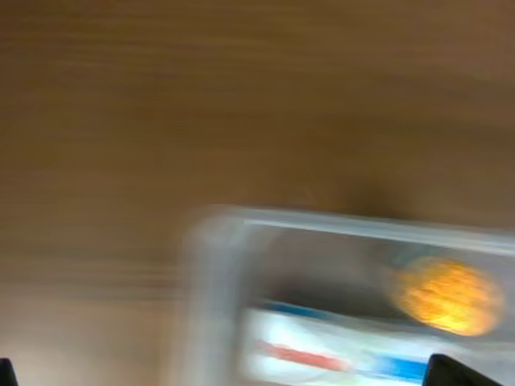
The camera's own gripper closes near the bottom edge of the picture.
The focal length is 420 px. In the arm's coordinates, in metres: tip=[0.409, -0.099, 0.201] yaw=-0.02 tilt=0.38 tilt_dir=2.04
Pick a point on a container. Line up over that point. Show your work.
Container: pixel (293, 274)
Going straight down, the gripper lands at: (276, 242)
Offset right in the image ≈ 0.013 m
Offset up in the image ≈ -0.023 m
Image right, in the arm's axes = (cos(yaw), sin(yaw)) = (cos(-0.02), sin(-0.02)) = (1.000, -0.020)
Image up, in the arm's axes = (-sin(yaw), cos(yaw)) = (0.020, 1.000)
Move = offset right · image right + offset up · image up = 0.013 · (1.000, -0.020) + (-0.023) · (0.020, 1.000) = (0.013, -0.023) m
Target = tip + move = (0.409, -0.099) + (0.013, -0.023) = (0.422, -0.122) m
Length of the move = √(0.013² + (-0.023)²) = 0.026 m
Lined up to begin with (within 0.02 m)? 0.026 ≥ 0.02, so no
